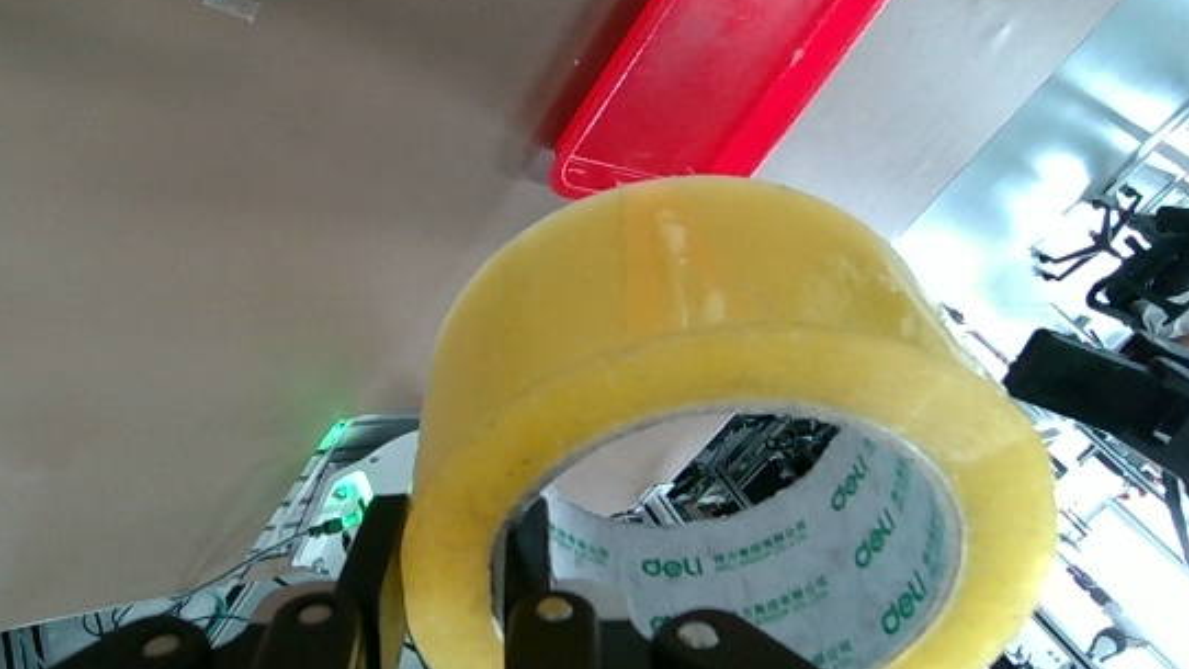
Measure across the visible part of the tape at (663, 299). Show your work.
Actual span ≈ 9.4 cm
Edges: (420, 445), (1041, 448)
Span in the image = √((1041 - 420)² + (448 - 445)²) = 621 px
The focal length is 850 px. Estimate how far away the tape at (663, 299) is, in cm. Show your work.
Depth = focal length · actual span / span in the image = 850 · 9.4 / 621 = 12.9 cm
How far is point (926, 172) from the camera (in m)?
1.183
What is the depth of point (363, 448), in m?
0.888
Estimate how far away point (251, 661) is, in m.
0.112
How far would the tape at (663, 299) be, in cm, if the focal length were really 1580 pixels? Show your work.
Depth = focal length · actual span / span in the image = 1580 · 9.4 / 621 = 23.9 cm
